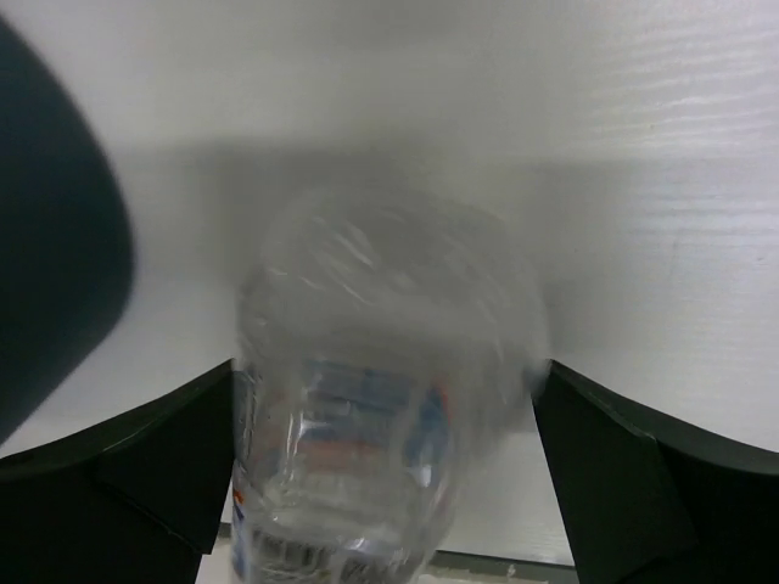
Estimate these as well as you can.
From the fingertips, the distance to the bottle comes to 1.8 cm.
